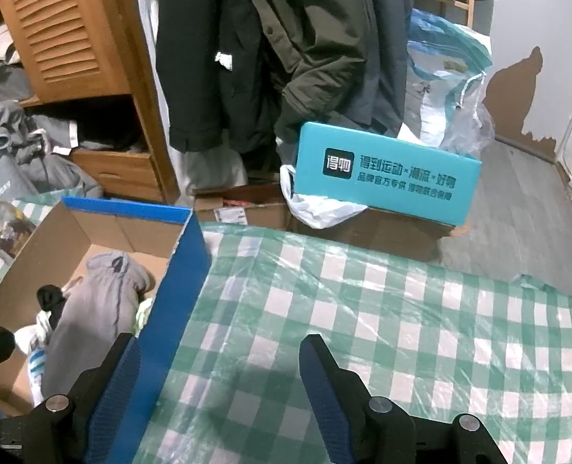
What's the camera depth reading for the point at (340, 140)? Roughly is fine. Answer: 54 centimetres
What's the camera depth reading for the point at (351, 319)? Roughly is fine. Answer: 40 centimetres
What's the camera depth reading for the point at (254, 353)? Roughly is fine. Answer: 35 centimetres
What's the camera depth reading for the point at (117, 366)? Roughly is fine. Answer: 8 centimetres
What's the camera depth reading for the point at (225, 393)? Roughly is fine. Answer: 32 centimetres
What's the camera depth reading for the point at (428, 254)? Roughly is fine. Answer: 71 centimetres
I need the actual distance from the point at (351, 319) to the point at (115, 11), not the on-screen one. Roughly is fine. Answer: 79 centimetres
